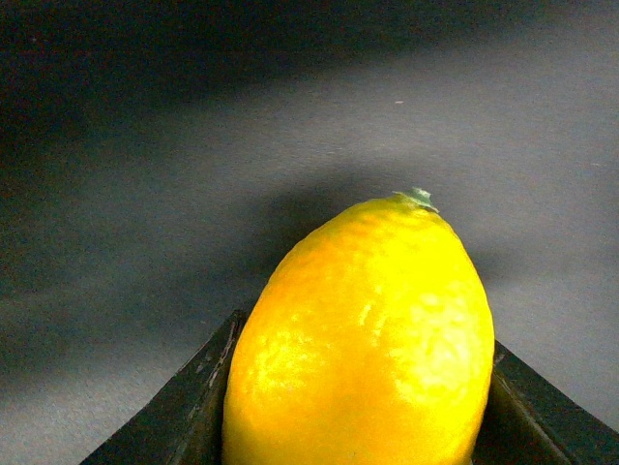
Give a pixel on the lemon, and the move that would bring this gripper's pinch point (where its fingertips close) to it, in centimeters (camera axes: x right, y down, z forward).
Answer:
(362, 339), offset (0.1, -0.6, -3.8)

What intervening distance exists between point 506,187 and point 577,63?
0.046 meters

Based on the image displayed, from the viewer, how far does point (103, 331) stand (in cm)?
14.2

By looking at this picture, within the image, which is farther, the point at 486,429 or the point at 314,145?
the point at 314,145

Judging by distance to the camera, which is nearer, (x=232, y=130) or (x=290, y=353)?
(x=290, y=353)

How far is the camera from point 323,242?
0.074 m

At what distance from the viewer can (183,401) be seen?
2.61 inches

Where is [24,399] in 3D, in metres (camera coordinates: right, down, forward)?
(-0.110, 0.063, 0.147)

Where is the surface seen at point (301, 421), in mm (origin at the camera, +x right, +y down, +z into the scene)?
(-1, 30, 62)

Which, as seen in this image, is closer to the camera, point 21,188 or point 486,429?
point 486,429

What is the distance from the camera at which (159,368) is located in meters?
0.143

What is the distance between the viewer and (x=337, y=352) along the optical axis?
0.063 meters

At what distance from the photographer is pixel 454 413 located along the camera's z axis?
6.3 cm

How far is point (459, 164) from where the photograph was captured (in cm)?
13.2

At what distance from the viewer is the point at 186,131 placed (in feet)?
0.426

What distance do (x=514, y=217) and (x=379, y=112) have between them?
5.9cm

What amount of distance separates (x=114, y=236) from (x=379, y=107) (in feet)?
0.336

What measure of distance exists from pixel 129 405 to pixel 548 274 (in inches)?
6.40
